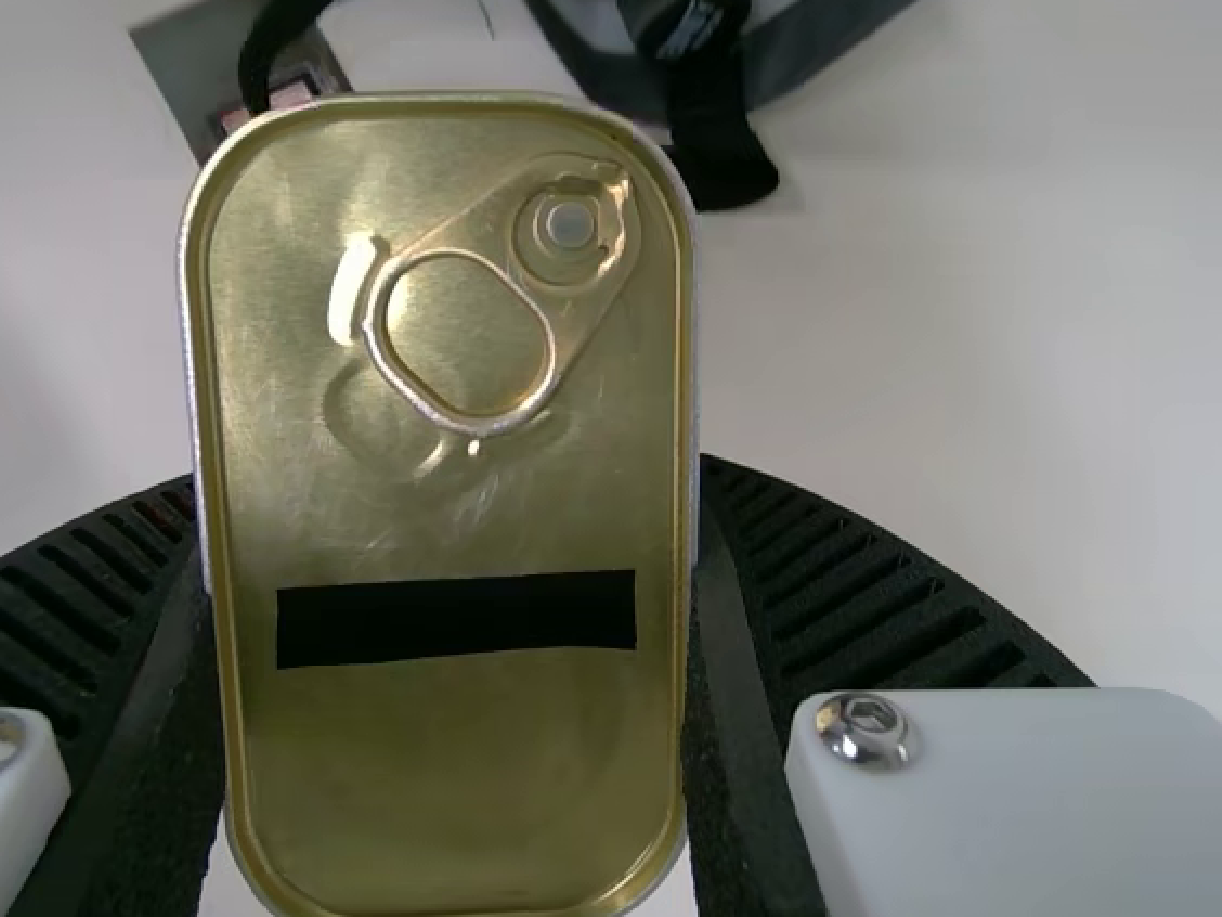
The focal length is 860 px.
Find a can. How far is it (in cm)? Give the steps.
Pixel: (438, 282)
Endpoints: (203, 519), (692, 513)
Size in the image = √((692 − 203)² + (519 − 513)²) = 489 px
True size ≈ 5.4 cm
Distance from the camera = focal length × true size ÷ size in the image = 860 × 5.4 ÷ 489 = 9.5 cm
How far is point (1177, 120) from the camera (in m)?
0.32
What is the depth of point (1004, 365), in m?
0.29
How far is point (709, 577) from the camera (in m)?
0.09
